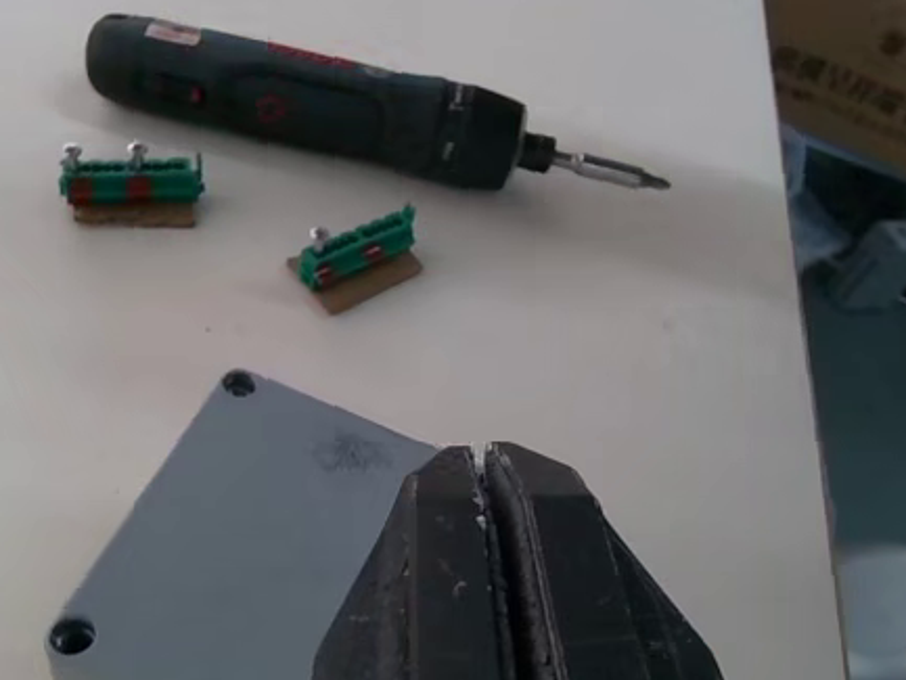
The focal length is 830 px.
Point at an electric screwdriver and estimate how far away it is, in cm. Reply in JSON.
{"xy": [432, 126], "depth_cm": 31.3}
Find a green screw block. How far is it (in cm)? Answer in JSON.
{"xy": [375, 241], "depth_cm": 28.8}
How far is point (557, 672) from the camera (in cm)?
6.0
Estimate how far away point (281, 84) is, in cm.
30.9
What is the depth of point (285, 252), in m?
0.298
